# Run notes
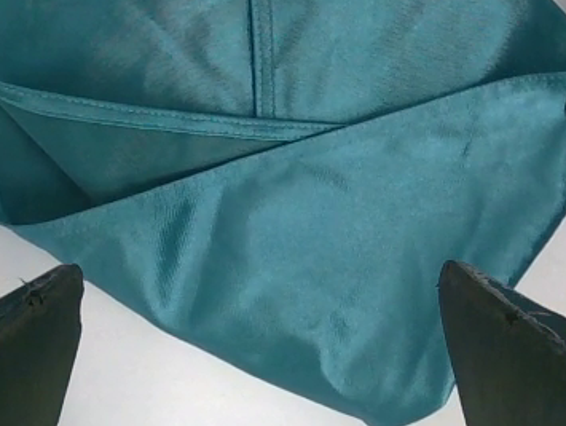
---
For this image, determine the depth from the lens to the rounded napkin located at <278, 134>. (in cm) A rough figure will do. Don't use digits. twenty-five centimetres
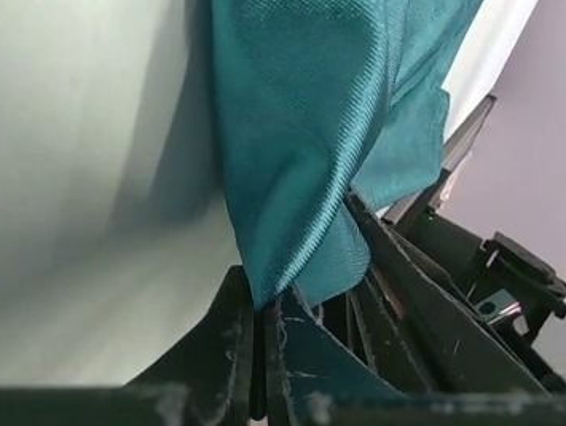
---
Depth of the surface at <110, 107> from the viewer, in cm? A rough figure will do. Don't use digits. ten centimetres
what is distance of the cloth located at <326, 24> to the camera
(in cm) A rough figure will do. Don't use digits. eleven centimetres
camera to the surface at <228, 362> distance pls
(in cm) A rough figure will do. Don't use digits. nine centimetres
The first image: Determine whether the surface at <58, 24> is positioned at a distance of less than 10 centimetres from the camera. no
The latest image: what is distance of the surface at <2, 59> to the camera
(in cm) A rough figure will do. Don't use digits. seven centimetres
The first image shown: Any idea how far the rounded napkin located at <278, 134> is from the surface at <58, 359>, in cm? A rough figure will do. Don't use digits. fifteen centimetres
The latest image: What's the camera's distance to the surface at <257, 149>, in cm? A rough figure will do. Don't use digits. thirteen centimetres
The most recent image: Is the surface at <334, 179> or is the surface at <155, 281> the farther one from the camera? the surface at <155, 281>
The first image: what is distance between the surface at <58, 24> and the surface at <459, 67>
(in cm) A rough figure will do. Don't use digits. sixteen centimetres
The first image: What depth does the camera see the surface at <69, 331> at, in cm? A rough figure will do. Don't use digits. fourteen centimetres
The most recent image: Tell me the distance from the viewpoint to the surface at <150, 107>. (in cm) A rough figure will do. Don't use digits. eleven centimetres
